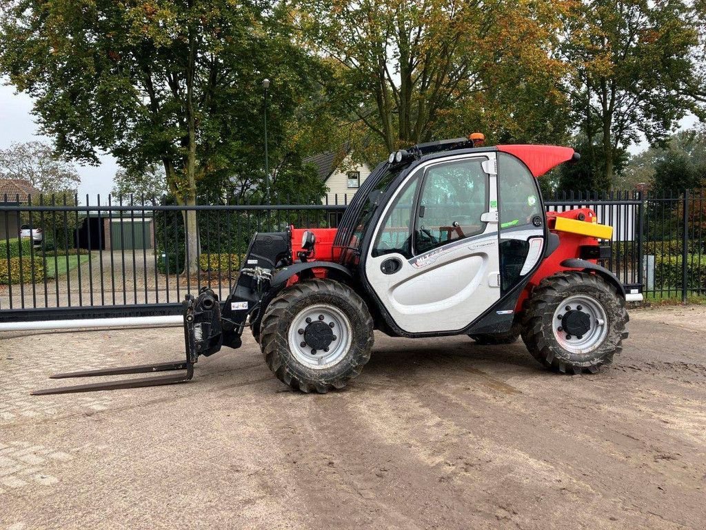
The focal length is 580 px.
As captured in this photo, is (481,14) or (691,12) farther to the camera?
(691,12)

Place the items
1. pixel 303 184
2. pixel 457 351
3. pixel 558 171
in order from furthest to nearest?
pixel 558 171 > pixel 303 184 > pixel 457 351

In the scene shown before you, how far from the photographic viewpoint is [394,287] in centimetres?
560

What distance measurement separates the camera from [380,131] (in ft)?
76.2

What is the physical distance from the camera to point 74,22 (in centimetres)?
1697

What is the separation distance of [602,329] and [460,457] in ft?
9.41

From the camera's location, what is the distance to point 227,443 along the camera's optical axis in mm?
4254

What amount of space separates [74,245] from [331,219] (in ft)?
18.5

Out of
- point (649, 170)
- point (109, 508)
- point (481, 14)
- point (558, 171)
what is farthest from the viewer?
point (649, 170)

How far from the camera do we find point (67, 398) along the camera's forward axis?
5.49 metres

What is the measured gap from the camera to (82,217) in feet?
33.0

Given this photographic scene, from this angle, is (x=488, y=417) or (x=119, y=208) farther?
(x=119, y=208)

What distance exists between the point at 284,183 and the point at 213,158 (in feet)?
15.0

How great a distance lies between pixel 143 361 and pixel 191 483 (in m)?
3.80

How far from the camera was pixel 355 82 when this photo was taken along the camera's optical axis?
20.2 meters

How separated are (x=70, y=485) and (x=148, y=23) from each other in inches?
612

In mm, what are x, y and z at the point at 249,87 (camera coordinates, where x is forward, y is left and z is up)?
(19359, 3484, 5937)

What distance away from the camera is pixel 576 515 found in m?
3.14

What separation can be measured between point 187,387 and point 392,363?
2.29m

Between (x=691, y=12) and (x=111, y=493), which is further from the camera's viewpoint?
(x=691, y=12)

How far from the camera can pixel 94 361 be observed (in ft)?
23.3

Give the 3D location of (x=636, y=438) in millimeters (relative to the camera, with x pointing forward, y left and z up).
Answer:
(4215, -2069, -1267)

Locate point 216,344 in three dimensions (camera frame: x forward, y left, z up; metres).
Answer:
(5.77, 1.37, -0.80)
